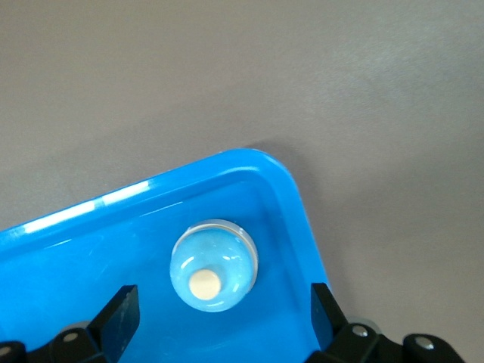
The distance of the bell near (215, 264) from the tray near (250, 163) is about 6.8 centimeters.
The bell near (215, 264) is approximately 6.1 centimeters in width.
